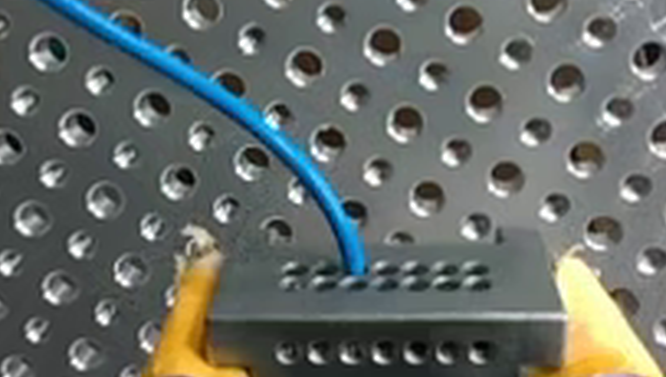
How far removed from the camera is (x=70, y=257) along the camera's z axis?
0.262 metres

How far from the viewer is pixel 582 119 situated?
23.7 cm

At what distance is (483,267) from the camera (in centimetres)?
11.7

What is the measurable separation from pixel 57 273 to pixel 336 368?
170 mm

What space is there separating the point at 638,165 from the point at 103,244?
0.451ft

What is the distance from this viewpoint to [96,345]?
0.896 feet

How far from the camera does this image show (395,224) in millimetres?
250

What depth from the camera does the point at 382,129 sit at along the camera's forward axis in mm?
243

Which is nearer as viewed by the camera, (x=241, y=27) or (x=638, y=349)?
(x=638, y=349)

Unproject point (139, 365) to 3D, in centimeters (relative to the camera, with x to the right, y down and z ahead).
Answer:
(-5.2, 4.8, 27.1)

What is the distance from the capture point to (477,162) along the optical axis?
243 millimetres

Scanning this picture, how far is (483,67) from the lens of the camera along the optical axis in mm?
236

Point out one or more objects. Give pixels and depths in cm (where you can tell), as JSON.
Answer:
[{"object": "connector", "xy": [385, 313], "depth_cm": 10.9}, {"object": "blue cable", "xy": [80, 11]}]

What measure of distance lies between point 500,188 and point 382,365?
0.469ft

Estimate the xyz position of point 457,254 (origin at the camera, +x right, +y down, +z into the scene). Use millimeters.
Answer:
(15, 8, 120)

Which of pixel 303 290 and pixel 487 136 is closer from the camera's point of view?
pixel 303 290

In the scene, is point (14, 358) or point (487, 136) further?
point (14, 358)
